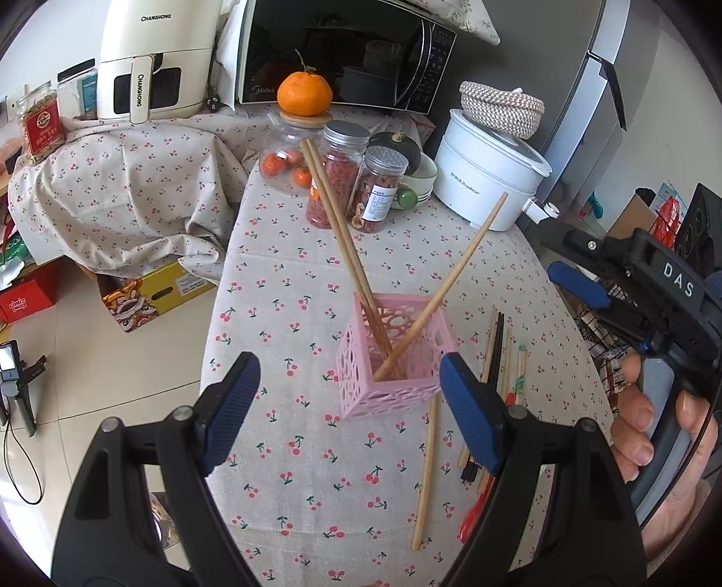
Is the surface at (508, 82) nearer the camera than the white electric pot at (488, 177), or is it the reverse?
The white electric pot at (488, 177).
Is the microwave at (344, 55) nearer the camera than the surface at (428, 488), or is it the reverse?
The surface at (428, 488).
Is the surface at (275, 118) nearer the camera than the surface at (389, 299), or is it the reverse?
The surface at (389, 299).
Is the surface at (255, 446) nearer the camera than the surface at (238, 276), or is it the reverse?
The surface at (255, 446).
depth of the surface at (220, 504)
15.6 cm.
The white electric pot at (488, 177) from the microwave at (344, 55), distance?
34.6 cm.
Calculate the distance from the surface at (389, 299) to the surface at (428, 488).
18.2 cm.
